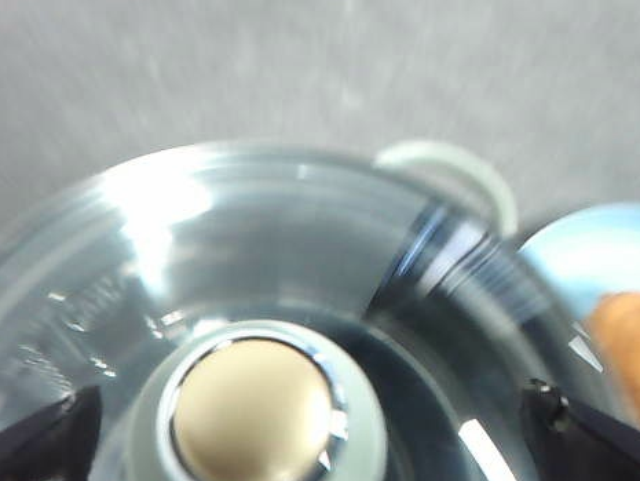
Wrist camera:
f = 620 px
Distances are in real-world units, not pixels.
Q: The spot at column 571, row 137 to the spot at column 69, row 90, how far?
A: Approx. 35.6 centimetres.
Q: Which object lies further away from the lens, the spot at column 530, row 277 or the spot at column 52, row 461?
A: The spot at column 530, row 277.
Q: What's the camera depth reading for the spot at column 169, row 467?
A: Approx. 15.0 centimetres.
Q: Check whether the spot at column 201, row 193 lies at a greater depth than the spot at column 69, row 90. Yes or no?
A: No.
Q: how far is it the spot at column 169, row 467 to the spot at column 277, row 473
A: Approx. 2.7 centimetres.
